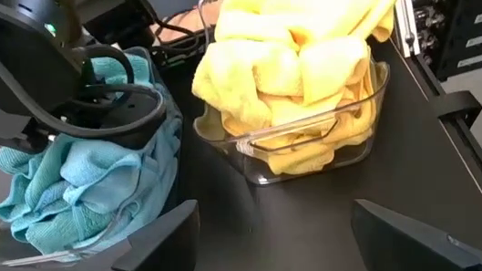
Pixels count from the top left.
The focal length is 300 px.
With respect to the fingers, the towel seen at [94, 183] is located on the left.
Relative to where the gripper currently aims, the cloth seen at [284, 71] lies 2 cm to the right and 5 cm up.
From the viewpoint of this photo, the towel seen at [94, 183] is 25 cm away.
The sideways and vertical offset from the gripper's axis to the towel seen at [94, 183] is 14 cm to the left and 4 cm down.
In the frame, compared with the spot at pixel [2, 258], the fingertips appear higher.
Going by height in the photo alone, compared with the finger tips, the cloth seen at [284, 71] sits higher.
